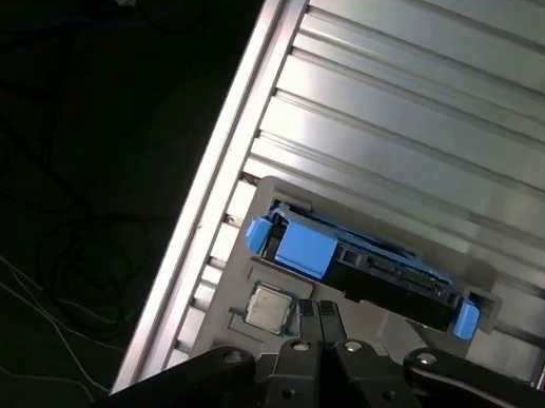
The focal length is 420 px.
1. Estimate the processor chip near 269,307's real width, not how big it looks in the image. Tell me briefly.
roughly 3.5 centimeters
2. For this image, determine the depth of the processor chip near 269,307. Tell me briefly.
Roughly 34.4 centimeters from the viewpoint.
